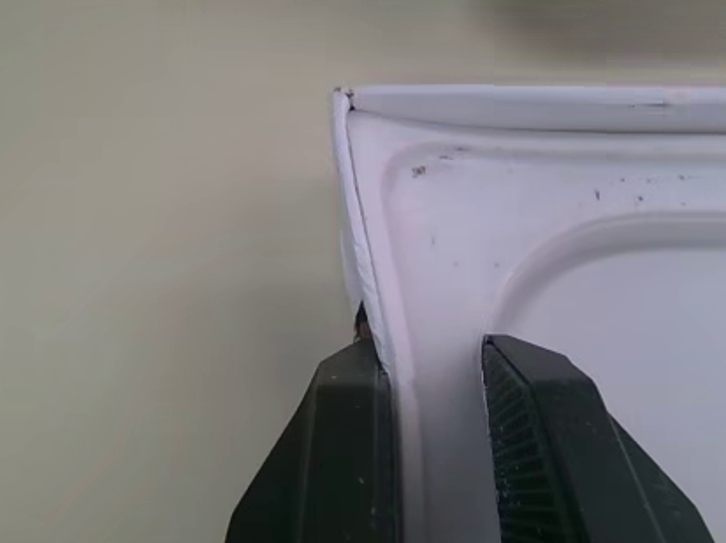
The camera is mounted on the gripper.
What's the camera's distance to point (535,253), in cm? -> approximately 10.8 cm
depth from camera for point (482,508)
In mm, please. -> approximately 89 mm
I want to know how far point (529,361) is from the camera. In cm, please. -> approximately 8.1 cm
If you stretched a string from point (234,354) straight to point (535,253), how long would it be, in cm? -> approximately 4.9 cm
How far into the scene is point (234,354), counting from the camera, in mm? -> approximately 103 mm
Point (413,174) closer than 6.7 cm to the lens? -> no
